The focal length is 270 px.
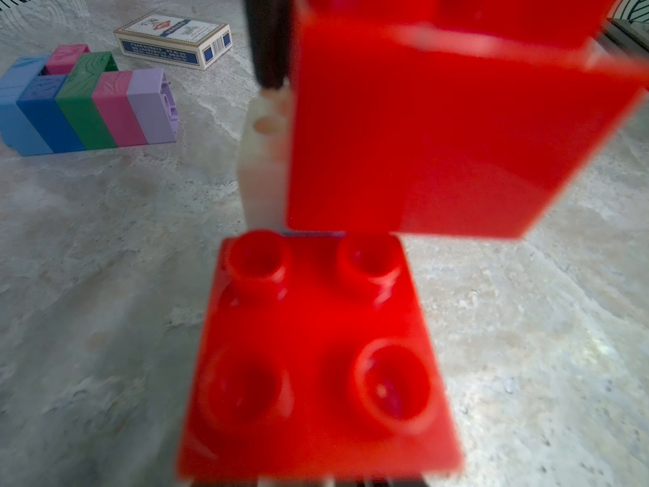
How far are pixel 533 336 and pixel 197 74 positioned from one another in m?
0.297

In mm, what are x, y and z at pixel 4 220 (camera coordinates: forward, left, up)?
(136, 175, 12)

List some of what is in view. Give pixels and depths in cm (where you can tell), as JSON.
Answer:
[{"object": "red square lego brick", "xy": [316, 358]}, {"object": "cream brick", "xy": [263, 169]}, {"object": "card box", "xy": [172, 38], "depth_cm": 24.2}, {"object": "oblong brick", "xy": [447, 139]}]

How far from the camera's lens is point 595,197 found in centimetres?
18.1

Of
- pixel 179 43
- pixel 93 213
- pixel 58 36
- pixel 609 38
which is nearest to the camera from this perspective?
pixel 93 213

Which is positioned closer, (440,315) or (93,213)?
(440,315)

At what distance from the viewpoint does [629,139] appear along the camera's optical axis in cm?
22.5

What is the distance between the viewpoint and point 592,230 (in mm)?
164

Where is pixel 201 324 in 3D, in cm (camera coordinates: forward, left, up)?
(11.4, 5.3, -3.3)

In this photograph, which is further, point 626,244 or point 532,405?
point 626,244

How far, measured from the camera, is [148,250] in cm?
13.3

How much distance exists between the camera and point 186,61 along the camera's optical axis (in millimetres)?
243

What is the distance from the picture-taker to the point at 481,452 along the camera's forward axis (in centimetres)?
9.6

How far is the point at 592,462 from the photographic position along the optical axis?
100 mm

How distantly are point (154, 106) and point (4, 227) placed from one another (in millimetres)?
103

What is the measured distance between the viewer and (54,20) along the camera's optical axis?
0.303 metres

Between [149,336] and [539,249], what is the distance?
193 mm

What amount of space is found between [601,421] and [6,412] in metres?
0.219
